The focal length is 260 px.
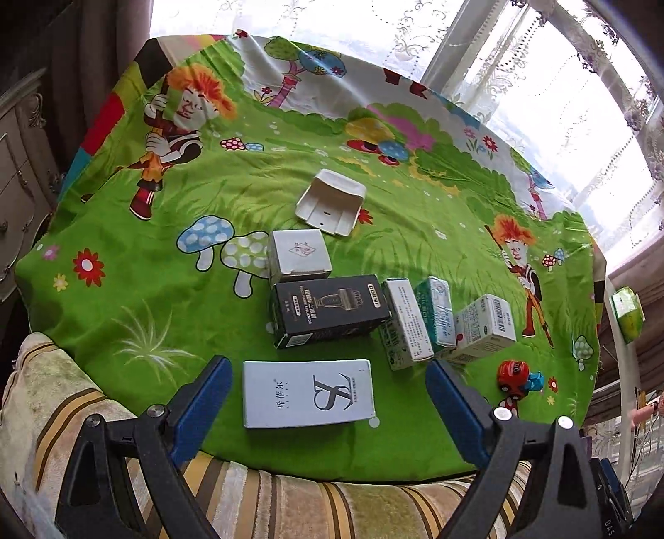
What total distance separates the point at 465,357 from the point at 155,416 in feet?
0.807

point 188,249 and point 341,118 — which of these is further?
point 341,118

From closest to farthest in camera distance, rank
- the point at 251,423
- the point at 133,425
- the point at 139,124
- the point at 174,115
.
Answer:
the point at 133,425 < the point at 251,423 < the point at 139,124 < the point at 174,115

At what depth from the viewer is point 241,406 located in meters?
0.160

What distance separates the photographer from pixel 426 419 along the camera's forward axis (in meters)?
0.194

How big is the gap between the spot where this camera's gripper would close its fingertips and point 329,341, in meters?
0.076

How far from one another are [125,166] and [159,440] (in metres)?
0.303

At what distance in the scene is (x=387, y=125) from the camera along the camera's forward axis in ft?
1.286

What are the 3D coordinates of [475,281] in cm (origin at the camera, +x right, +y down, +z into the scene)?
(19.5, -0.7, 29.9)

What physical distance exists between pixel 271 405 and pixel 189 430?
7.4 centimetres

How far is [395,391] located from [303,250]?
0.139 meters

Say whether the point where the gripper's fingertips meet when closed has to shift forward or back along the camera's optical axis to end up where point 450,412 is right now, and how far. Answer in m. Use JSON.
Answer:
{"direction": "back", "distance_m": 0.050}

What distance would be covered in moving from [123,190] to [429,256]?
13.74 inches

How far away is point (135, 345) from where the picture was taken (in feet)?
0.483

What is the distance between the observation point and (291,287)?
17.5 cm

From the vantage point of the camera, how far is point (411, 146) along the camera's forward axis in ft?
1.330

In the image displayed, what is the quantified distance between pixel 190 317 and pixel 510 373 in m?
0.324

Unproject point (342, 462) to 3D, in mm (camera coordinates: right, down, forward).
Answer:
(11, 131, 159)

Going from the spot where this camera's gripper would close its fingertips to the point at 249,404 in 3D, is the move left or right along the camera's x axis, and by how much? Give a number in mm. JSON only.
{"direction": "left", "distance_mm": 45}

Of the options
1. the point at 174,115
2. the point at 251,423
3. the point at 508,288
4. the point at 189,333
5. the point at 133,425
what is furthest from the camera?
the point at 508,288

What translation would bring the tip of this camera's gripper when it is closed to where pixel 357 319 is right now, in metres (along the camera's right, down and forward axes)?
(0.021, -0.012, 0.049)

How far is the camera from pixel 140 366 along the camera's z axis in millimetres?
142

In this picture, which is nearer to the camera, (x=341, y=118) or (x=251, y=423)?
(x=251, y=423)

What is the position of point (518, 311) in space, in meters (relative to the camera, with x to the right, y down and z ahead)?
(0.286, 0.038, 0.305)

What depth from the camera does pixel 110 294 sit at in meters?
0.150

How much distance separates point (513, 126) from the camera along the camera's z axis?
399 mm
